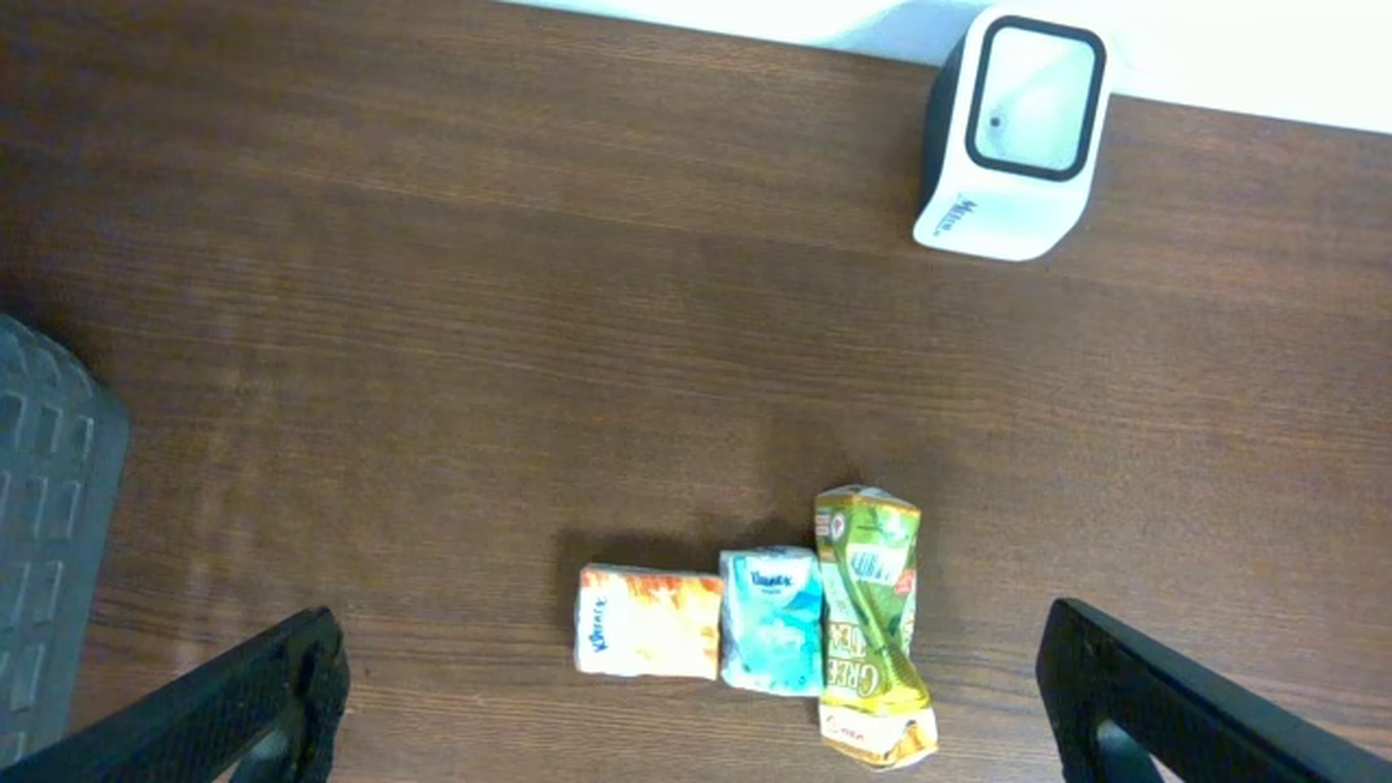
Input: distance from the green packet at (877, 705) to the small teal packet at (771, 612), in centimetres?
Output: Around 7 cm.
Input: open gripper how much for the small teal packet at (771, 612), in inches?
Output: roughly 2 in
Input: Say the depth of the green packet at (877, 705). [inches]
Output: It's 14 in away.
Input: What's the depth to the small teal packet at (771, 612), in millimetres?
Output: Its depth is about 367 mm.
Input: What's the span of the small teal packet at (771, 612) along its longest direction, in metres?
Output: Around 0.07 m long.
